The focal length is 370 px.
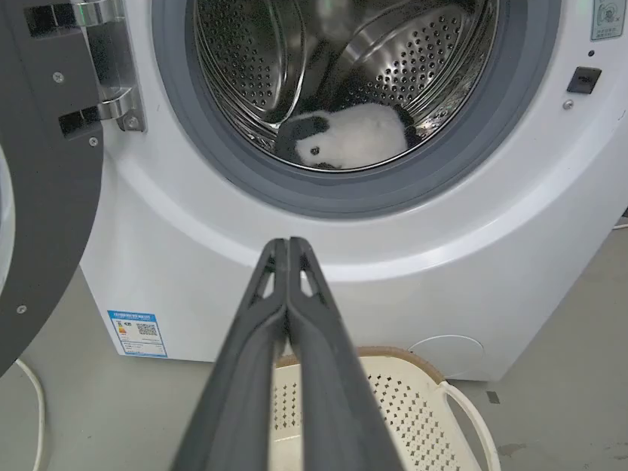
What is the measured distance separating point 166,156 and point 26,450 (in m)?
0.47

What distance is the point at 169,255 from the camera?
0.43 meters

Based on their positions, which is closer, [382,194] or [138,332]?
[382,194]

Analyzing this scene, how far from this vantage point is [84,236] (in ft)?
1.08

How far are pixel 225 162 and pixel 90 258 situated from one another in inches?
8.81

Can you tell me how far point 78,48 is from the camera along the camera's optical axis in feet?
0.85

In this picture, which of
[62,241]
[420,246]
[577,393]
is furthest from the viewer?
[577,393]

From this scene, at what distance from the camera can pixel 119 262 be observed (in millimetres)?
444

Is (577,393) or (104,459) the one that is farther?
(577,393)

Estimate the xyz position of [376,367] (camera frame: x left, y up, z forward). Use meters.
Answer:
(-0.079, -0.172, 0.485)

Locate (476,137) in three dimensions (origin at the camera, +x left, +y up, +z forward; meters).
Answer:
(-0.156, 0.095, 0.360)

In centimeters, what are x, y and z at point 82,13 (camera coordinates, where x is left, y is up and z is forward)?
(17.6, 16.9, 26.0)

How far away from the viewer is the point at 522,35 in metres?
0.30

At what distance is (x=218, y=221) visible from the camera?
1.394ft

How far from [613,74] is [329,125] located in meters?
0.33

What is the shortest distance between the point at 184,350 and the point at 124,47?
42.9 centimetres

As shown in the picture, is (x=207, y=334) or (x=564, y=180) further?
(x=207, y=334)

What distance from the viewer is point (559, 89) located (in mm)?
328

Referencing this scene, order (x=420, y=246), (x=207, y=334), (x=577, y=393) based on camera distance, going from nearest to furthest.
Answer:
(x=420, y=246) < (x=207, y=334) < (x=577, y=393)

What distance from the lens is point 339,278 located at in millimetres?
455

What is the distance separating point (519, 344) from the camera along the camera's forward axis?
1.739 feet

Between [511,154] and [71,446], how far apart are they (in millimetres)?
667

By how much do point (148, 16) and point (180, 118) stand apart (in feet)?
0.29
